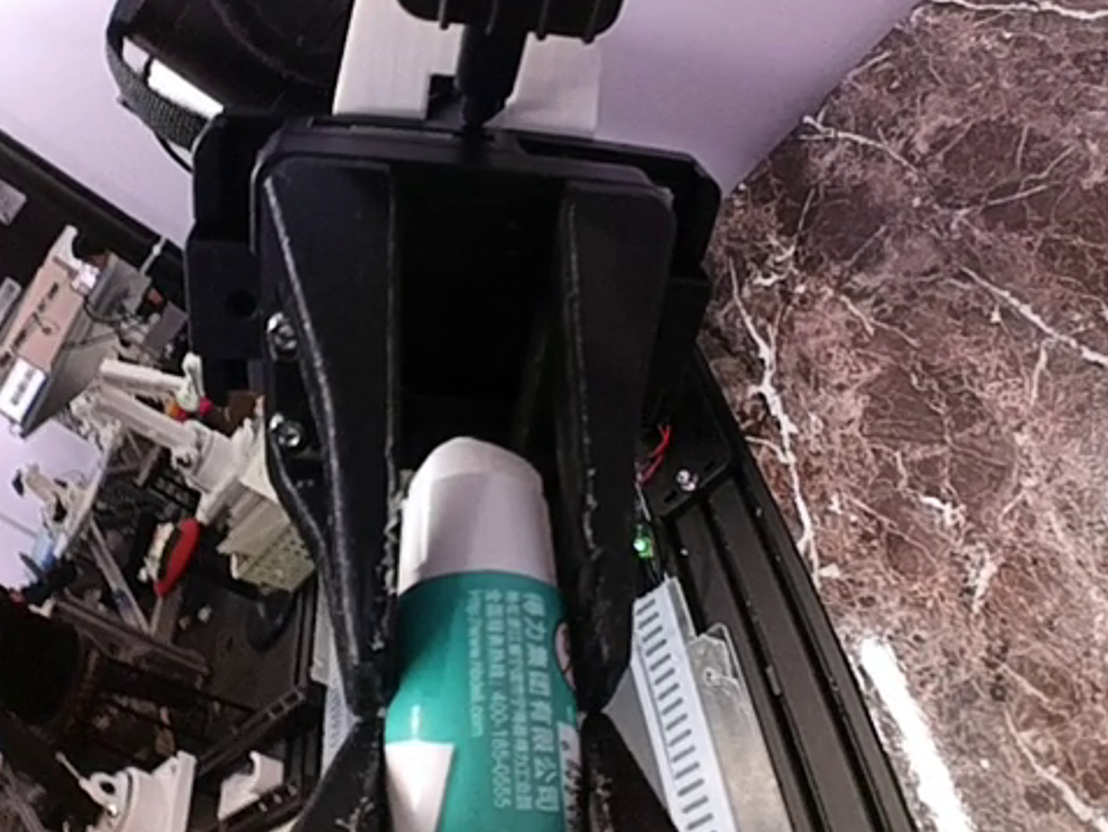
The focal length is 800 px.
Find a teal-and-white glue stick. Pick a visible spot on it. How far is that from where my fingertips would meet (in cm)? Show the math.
Where the fingertips would meet: pixel (483, 747), depth ≈ 9.4 cm
Teal-and-white glue stick: pixel (484, 719), depth ≈ 7.5 cm
Forward = object depth - fingertip depth = 7.5 - 9.4 = -1.9 cm
Right of the fingertips ≈ 0.0 cm
Down from the fingertips ≈ -1.4 cm
Distance = √(forward² + right² + down²) = √((-1.9)² + 0.0² + (-1.4)²) = 2.4 cm
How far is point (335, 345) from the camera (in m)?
0.11
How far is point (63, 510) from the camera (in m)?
3.37
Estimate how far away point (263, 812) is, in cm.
69.4
